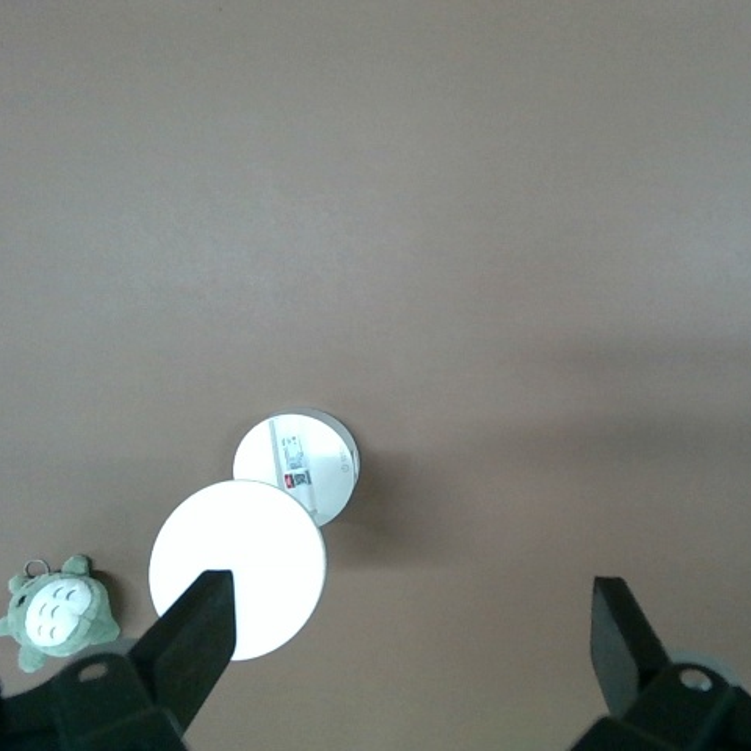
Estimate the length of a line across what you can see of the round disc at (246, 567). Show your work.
Physical size ~ 11.5 cm
Edges: (166, 520), (314, 608)
Size in pixels = sqrt((314 - 166)**2 + (608 - 520)**2) = 172 px
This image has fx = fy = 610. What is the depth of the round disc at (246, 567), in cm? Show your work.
Depth = focal length * physical size / size in pixels = 610 * 11.5 / 172 = 40.8 cm
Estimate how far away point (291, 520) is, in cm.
41.3
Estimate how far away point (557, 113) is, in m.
0.578
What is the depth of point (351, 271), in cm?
59.5
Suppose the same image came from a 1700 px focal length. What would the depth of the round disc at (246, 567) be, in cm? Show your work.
Depth = focal length * physical size / size in pixels = 1700 * 11.5 / 172 = 113.7 cm
